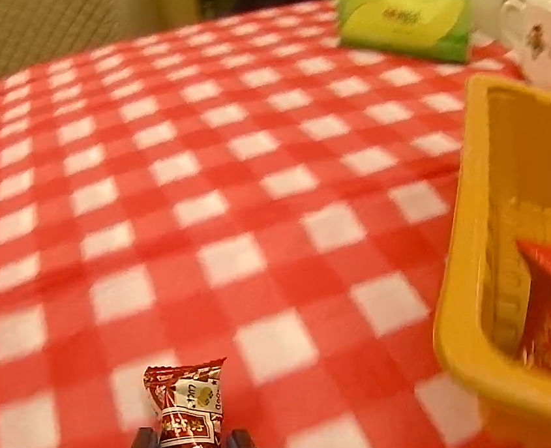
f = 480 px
The z-distance from the camera to the red candy at column 189, row 428 is 13.1 cm.
Between pixel column 366, row 424 and pixel column 206, row 306, the one that lies farther from the camera is pixel column 206, row 306.
The depth of pixel column 231, row 332 is 20.6 cm.
Pixel column 175, row 392 is at a depth of 14.0 cm.
Relative to the camera, pixel column 100, row 362 sits at a depth of 19.6 cm.
